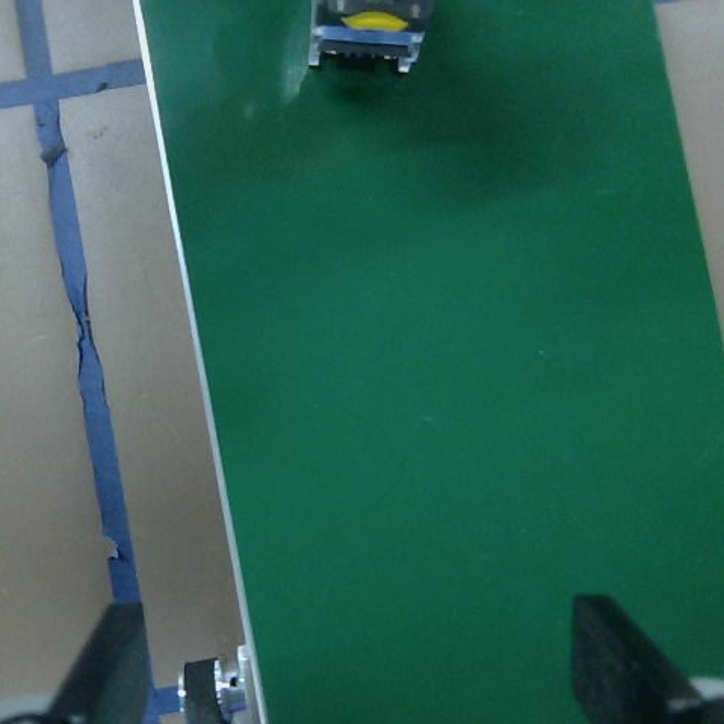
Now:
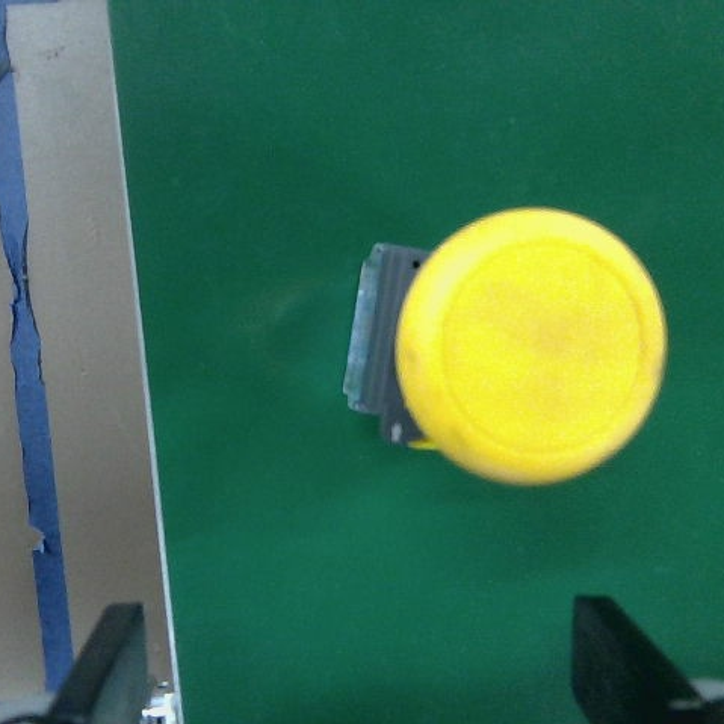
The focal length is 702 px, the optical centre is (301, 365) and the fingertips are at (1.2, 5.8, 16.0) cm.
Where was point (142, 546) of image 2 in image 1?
[207, 547]
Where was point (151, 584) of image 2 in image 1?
[215, 581]
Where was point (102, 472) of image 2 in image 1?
[164, 482]
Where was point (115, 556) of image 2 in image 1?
[181, 558]
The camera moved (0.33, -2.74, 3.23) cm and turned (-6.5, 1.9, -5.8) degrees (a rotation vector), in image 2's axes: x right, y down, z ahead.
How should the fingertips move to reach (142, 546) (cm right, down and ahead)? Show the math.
In image 1: (207, 547)
Lens distortion: small
With the camera's turn undone = (207, 547) rotated by (6.5, -1.9, 5.8) degrees = (172, 454)
Disparity in y = 454 - 546 = -92 px
Pixels from centre = 454 - 365 = 89 px
Depth = (focal length × move down - pixels from centre × move ahead) / disparity = (702 × (-2.74) - 89 × 3.23) / (-92) = (-1923.48 - 287.47) / (-92) = -2210.95 / (-92) = 24.0 cm
Right of the camera = (x - centre x) × depth / focal length = (142 - 301) × 24.0 / 702 = -5.4 cm
Down from the camera = (y - centre y) × depth / focal length = (546 - 365) × 24.0 / 702 = 6.2 cm
Offset = (right, down, depth) - fingertips = (-5.4, 6.2, 24.0) - (1.2, 5.8, 16.0) = (-6.6, 0.4, 8.0) cm
Would closing now pinch that exact spot? no
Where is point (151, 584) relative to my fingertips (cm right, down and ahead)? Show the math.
In image 1: (215, 581)
Lens distortion: small
With the camera's turn undone = (215, 581) rotated by (6.5, -1.9, 5.8) degrees = (177, 487)
Disparity in y = 487 - 584 = -97 px
Pixels from centre = 487 - 365 = 122 px
Depth = (focal length × move down - pixels from centre × move ahead) / disparity = (702 × (-2.74) - 122 × 3.23) / (-97) = (-1923.48 - 394.06) / (-97) = -2317.54 / (-97) = 23.9 cm
Right of the camera = (x - centre x) × depth / focal length = (151 - 301) × 23.9 / 702 = -5.1 cm
Down from the camera = (y - centre y) × depth / focal length = (584 - 365) × 23.9 / 702 = 7.5 cm
Offset = (right, down, depth) - fingertips = (-5.1, 7.5, 23.9) - (1.2, 5.8, 16.0) = (-6.3, 1.7, 7.9) cm
Would closing now pinch that exact spot? no
